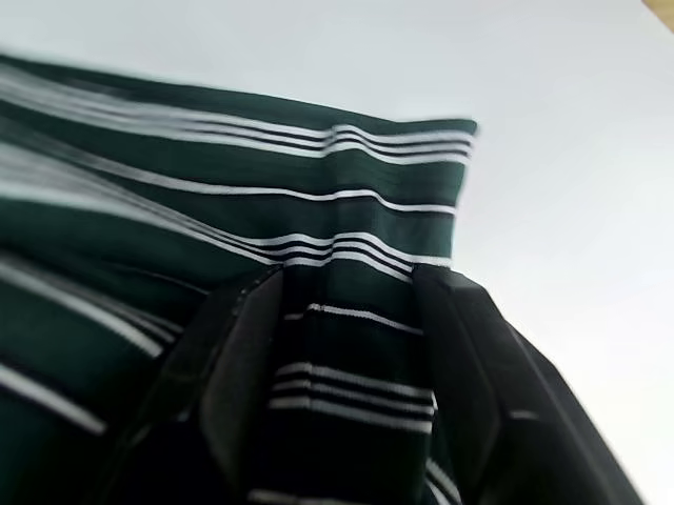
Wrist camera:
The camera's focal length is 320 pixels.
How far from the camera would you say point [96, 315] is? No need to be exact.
0.08 m
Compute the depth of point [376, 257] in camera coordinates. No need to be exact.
0.10 m
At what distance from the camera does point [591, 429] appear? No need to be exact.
0.05 m
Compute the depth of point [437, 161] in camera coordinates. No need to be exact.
0.12 m
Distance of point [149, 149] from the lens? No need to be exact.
0.10 m
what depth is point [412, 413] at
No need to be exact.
0.08 m
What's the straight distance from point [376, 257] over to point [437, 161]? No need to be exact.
0.05 m
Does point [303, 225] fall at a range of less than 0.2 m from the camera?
yep
